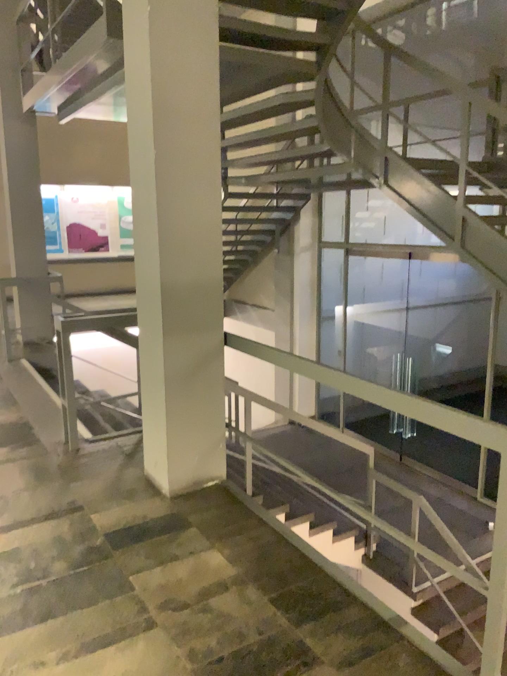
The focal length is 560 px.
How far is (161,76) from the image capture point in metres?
2.77

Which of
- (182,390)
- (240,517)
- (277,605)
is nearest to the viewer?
(277,605)

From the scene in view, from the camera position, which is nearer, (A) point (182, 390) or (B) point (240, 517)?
(B) point (240, 517)

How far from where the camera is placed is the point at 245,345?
3004mm

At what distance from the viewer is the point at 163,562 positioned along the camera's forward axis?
251cm

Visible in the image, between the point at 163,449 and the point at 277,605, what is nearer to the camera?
the point at 277,605

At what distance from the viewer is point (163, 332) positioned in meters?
3.04

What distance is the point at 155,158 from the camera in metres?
2.88

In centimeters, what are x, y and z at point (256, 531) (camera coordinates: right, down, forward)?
(2, 98, 275)

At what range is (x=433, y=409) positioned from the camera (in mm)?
1933

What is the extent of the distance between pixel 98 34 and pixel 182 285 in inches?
79.6

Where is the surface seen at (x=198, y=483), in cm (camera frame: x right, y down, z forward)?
(-31, 88, 322)

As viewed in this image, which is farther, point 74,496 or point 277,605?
point 74,496

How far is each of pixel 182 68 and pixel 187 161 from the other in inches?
17.1

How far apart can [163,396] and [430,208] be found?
277 centimetres

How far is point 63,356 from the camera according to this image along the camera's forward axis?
149 inches

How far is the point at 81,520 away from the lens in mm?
2867

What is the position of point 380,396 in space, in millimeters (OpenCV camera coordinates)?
(489, 250, 2146)

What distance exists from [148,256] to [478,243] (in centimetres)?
260

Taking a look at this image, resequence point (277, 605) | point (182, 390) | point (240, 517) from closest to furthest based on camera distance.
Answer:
point (277, 605)
point (240, 517)
point (182, 390)

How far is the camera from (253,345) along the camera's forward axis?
2980 mm

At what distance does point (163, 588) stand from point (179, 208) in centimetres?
181

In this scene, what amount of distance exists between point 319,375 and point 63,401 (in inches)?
85.7
